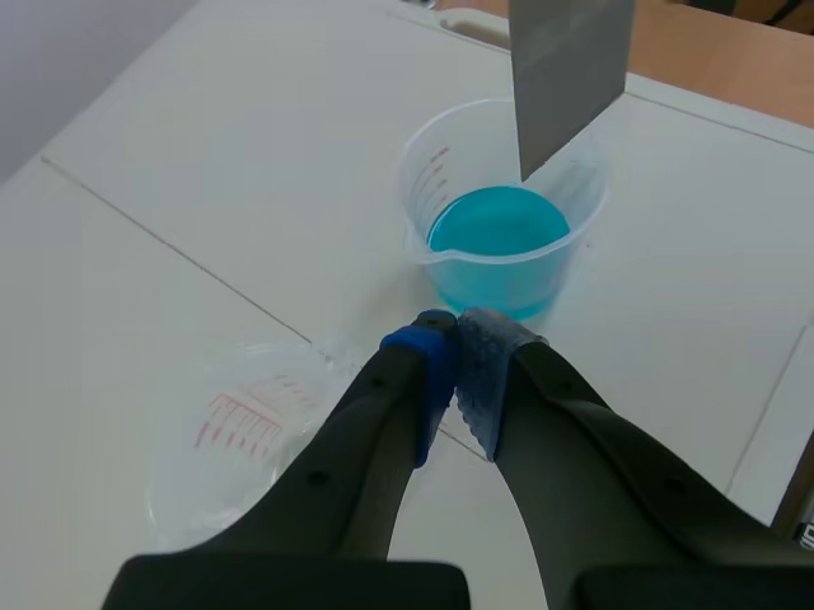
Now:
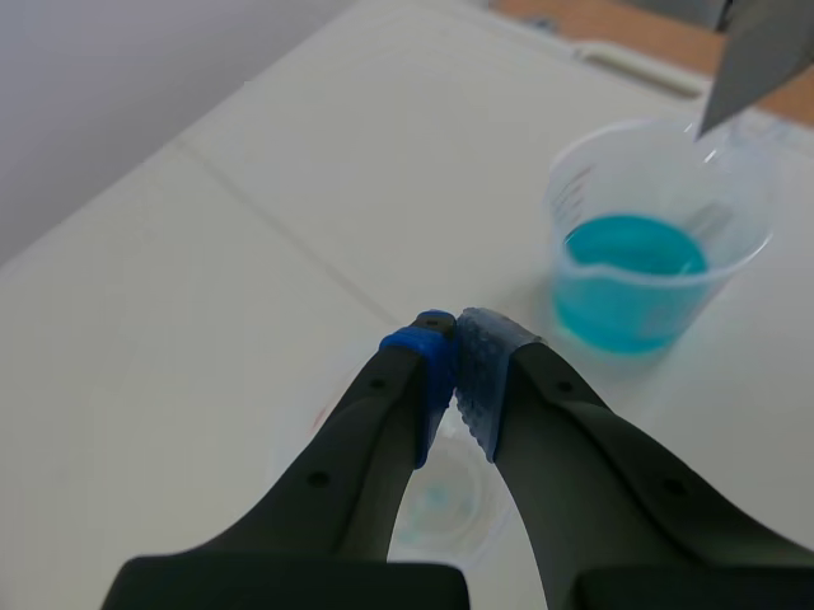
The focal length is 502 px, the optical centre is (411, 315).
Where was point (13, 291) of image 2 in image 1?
out of view
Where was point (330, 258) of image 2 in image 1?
[217, 265]
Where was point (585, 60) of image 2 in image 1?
[452, 28]
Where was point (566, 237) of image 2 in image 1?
[437, 217]
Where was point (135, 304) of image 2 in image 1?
[18, 341]
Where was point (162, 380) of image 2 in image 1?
[58, 416]
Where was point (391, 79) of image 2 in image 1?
[261, 68]
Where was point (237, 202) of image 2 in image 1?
[115, 218]
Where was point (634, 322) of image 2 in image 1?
[504, 293]
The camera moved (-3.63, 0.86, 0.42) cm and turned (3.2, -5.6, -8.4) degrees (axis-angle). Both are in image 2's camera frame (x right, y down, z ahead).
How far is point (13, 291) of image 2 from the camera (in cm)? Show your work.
Match in image 1: out of view, so can't triangulate
Depth by eye ≈ 38.8 cm
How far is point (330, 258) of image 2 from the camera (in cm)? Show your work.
Match in image 1: (217, 265)
Lens distortion: small
Without the rotation = (217, 265) rotated by (-3.2, 5.6, 8.4) degrees = (279, 271)
Shift in x = 279 - 330 = -51 px
Pixels from centre = 279 - 411 = -132 px
Depth = (focal length · move right - pixels from centre · move ahead) / shift = (502 · (-3.63) - (-132) · 0.42) / (-51) = (-1822.26 - (-55.44)) / (-51) = -1766.82 / (-51) = 34.6 cm
